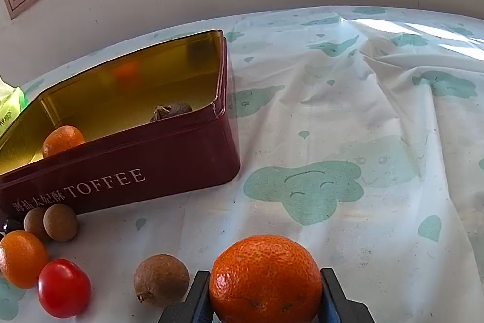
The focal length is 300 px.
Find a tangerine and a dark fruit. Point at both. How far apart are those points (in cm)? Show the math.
Tangerine: at (266, 281), depth ≈ 9.6 cm
Dark fruit: at (161, 281), depth ≈ 11.9 cm
Offset across the image ≈ 4.5 cm
Depth offset = 11.9 − 9.6 = 2.3 cm
Distance = √(offset across the image² + depth offset²) = √(4.5² + 2.3²) = 5.1 cm
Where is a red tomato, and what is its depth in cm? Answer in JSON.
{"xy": [63, 285], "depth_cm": 12.1}
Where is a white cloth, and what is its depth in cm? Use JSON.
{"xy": [483, 197], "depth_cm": 14.1}
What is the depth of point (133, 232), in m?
0.164
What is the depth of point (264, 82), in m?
0.264
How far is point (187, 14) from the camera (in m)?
0.592
